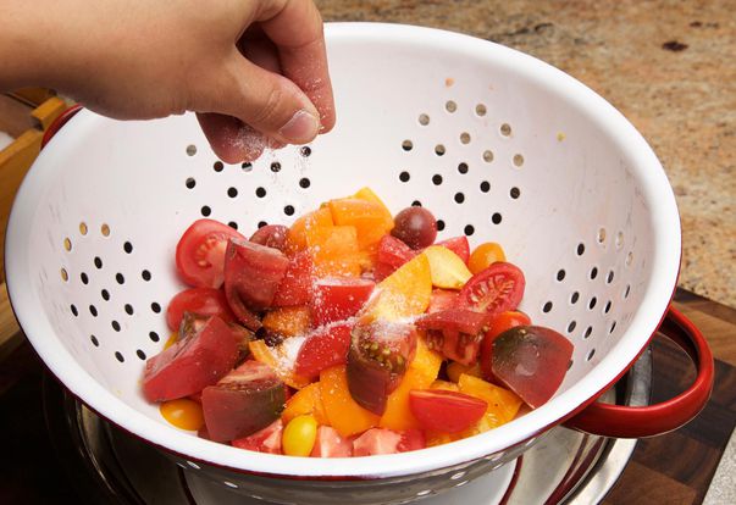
The range from the camera to the cherry tomato half at 204,253 is 56.5 cm.
The distance from the cherry tomato half at 204,253 to the pile of tomatoes at 348,334 is 8.6 cm.
Of the pile of tomatoes at 348,334 and the colander handle at 665,409, the one nearer the lens is the colander handle.
Measured in 3D, the distance from the orange tomato at 343,404 to the red tomato at 191,362 is 6.5 cm.
From the colander handle at 665,409 to pixel 360,167 it is 22.9 cm.
The red tomato at 191,362 sits 50.6 cm from the camera.
